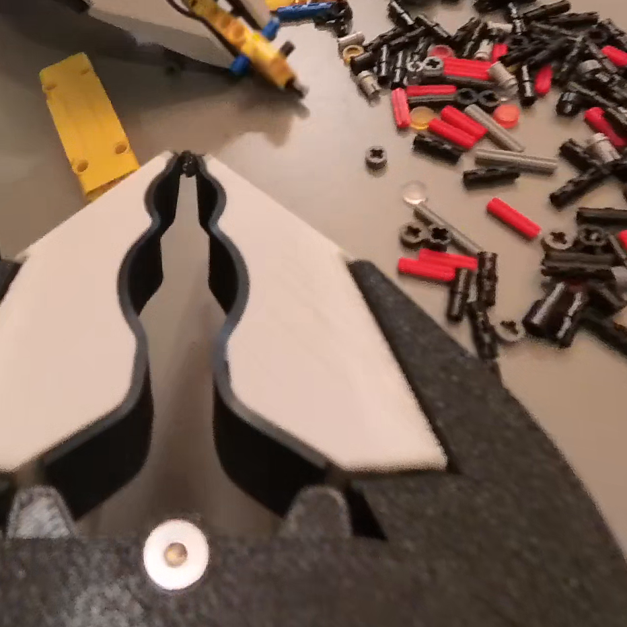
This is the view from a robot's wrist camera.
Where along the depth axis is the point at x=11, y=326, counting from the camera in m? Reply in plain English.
Around 0.076 meters.

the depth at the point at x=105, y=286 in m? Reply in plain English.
Depth: 0.085 meters.

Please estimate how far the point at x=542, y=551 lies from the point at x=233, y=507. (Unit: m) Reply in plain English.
Looks like 0.103 meters.

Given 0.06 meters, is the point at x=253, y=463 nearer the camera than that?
no

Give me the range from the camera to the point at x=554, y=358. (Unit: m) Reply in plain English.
It's 0.171 meters away.

